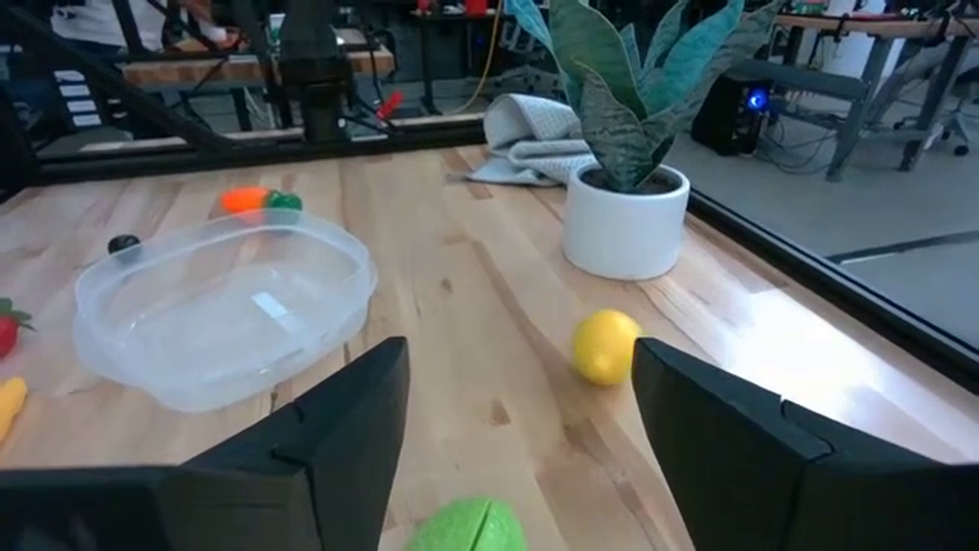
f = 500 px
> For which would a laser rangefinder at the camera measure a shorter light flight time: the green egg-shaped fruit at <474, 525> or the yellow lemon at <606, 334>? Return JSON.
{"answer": "the green egg-shaped fruit"}
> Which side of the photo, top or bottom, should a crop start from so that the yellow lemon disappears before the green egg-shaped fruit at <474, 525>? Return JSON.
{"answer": "top"}
